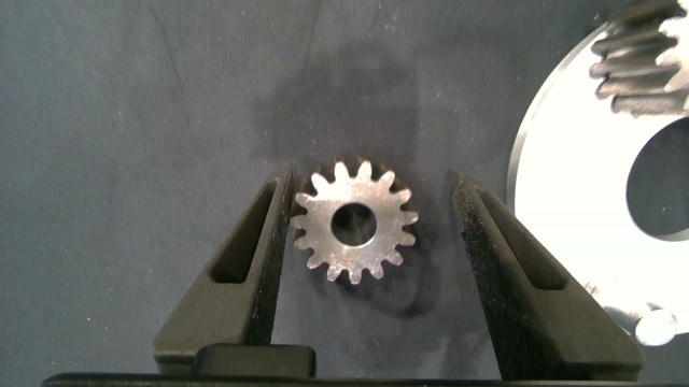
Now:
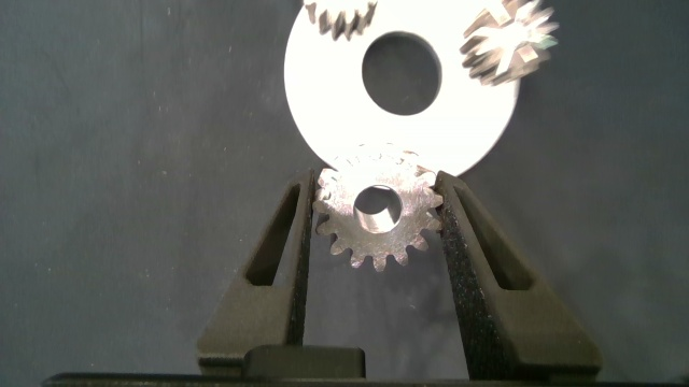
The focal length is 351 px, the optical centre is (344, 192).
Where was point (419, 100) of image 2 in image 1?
[681, 216]
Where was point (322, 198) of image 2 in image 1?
moved
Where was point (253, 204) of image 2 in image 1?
[412, 305]
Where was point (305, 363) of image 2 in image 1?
on the gripper
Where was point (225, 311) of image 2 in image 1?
on the gripper
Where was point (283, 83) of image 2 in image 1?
[509, 149]
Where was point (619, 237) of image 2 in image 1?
out of view
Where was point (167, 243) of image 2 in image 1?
[281, 329]
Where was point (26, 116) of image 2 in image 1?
[113, 109]
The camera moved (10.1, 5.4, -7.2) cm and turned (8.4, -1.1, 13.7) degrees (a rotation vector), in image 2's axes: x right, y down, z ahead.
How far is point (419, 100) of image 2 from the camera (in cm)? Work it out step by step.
Match in image 1: (681, 216)
Lens distortion: small
Without the rotation = (681, 216) rotated by (-8.4, 1.1, -13.7) degrees = (698, 185)
Disparity in x = 698 - 419 = 279 px
Pixels from centre = 698 - 344 = 354 px
Depth = (focal length · move right - pixels from centre · move ahead) / disparity = (351 · 10.1 - 354 · (-7.2)) / 279 = (3545.1 - (-2548.8)) / 279 = 6093.9 / 279 = 21.8 cm
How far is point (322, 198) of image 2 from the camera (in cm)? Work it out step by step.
Match in image 1: it moved, so can't triangulate
Depth ≈ 11.2 cm
